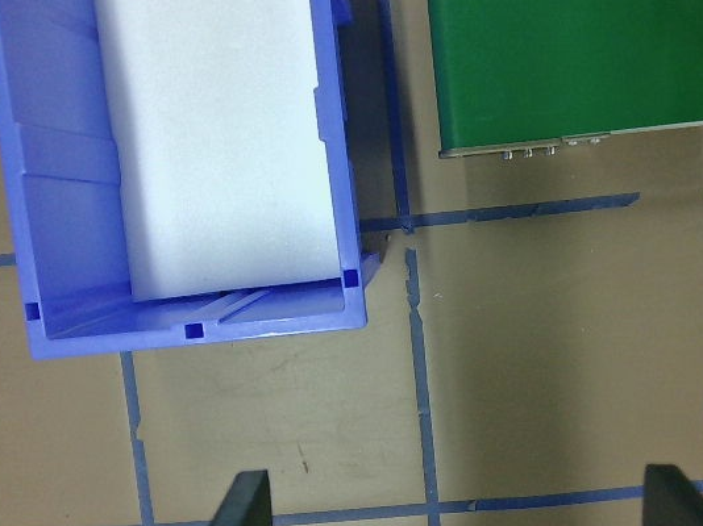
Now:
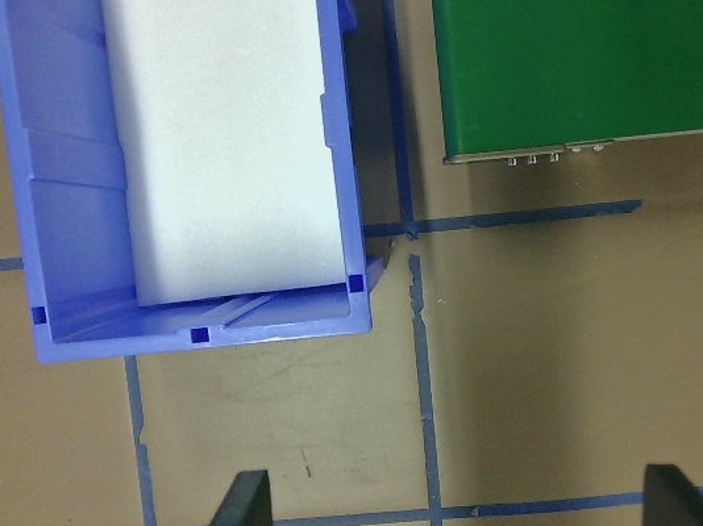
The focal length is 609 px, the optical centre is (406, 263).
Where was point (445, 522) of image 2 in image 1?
[443, 517]
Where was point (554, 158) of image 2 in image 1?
[551, 151]
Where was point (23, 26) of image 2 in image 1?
[13, 20]
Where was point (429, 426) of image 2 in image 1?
[426, 421]
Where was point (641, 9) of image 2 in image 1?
[638, 0]
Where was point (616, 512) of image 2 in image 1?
[615, 506]
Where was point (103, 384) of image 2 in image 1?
[99, 380]
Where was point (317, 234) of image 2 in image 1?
[312, 229]
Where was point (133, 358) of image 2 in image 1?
[129, 354]
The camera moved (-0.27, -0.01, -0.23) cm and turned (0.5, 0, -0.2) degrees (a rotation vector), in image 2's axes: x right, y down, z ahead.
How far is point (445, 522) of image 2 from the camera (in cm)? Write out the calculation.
Same point in image 1: (443, 517)
Lens distortion: small
Corrected for the turn = (443, 517) rotated by (-0.5, 0, 0.2) degrees = (442, 523)
Shift in x = 442 - 445 = -3 px, too small to triangulate
Estimated depth ~ 51.1 cm
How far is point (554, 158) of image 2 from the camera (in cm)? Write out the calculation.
Same point in image 1: (551, 151)
Lens distortion: small
Corrected for the turn = (551, 151) rotated by (-0.5, 0, 0.2) degrees = (551, 157)
Shift in x = 551 - 554 = -3 px, too small to triangulate
Estimated depth ~ 47.6 cm
